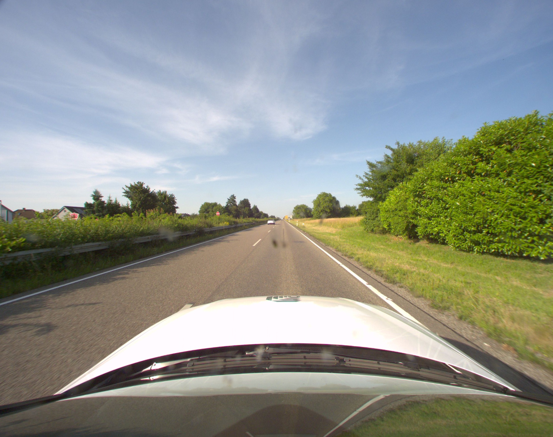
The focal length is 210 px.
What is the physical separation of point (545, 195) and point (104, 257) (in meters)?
13.9

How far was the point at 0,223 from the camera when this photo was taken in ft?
21.4

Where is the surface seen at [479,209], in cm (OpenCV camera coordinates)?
(639, -24, 665)

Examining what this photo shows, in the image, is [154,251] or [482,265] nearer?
[482,265]

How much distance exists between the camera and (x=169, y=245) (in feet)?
37.7

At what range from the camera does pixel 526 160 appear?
5899 mm

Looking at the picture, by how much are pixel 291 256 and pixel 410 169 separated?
11.5m

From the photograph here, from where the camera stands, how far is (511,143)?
6577 millimetres

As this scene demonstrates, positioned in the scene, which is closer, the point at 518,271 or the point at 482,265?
the point at 518,271

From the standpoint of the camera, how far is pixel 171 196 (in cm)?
4637

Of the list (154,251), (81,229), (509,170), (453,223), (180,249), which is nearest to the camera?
(509,170)

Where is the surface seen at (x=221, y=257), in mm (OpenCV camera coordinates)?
(-2378, 1588, 8366)

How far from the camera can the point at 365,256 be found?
827 centimetres

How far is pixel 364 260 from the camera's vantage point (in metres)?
7.59

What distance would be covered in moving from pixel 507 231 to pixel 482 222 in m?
0.86

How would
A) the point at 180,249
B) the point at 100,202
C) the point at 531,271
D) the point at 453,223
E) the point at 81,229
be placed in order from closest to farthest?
the point at 531,271 → the point at 81,229 → the point at 453,223 → the point at 180,249 → the point at 100,202

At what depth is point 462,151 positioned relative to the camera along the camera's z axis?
7652 mm

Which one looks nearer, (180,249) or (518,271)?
(518,271)

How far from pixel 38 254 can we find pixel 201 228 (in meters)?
10.9

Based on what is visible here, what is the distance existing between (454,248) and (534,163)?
3942mm

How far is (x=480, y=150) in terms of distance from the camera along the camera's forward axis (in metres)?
6.88

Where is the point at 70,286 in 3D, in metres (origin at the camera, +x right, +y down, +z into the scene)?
(-4.99, 1.62, 4.91)

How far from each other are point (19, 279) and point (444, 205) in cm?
1356
